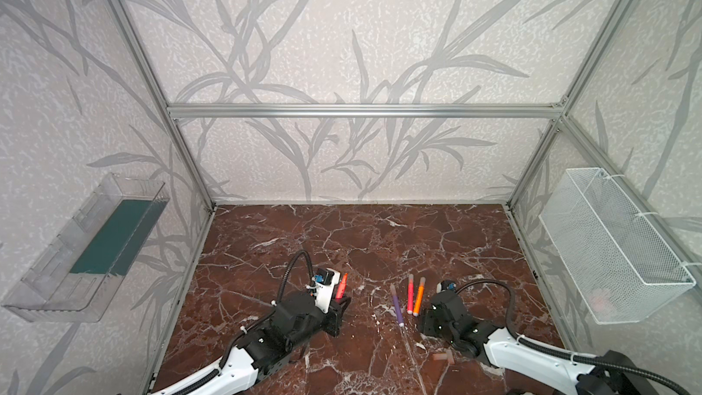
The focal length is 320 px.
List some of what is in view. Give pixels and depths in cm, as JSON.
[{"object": "aluminium frame crossbar", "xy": [346, 111], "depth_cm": 97.1}, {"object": "white wire mesh basket", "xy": [620, 265], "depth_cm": 64.2}]
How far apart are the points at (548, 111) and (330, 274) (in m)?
0.844
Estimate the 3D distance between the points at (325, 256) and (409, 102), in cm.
55.8
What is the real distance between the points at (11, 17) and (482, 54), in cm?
99.8
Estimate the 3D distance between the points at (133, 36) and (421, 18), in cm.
72.0
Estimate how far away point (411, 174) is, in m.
1.190
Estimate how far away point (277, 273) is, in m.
1.041
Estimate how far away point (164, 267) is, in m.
0.995
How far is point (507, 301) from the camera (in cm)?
97.4
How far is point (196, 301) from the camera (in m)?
0.974
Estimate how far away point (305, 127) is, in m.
1.036
